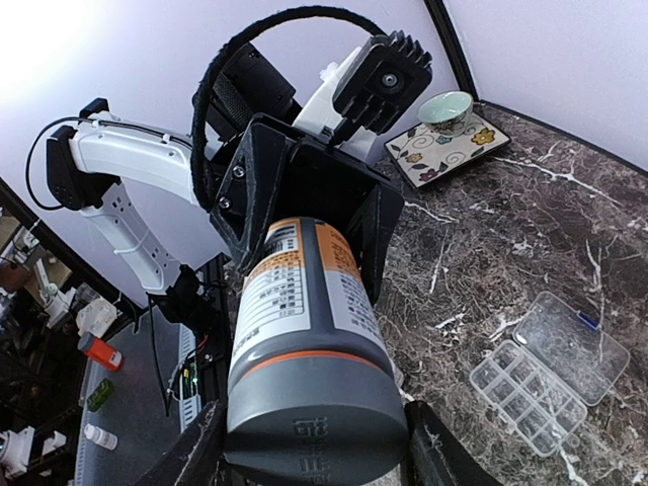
What depth does the camera see the spot at pixel [306, 232] at in cm? Just the number.
14.6

ok so the spot at pixel [323, 58] and the spot at pixel [422, 450], which one is further away from the camera in this shot
spot at pixel [323, 58]

hey which is further back, the spot at pixel [138, 396] or the spot at pixel [337, 285]
spot at pixel [138, 396]

Is the spot at pixel [158, 272] less than 100 cm from the camera? True or false?
true

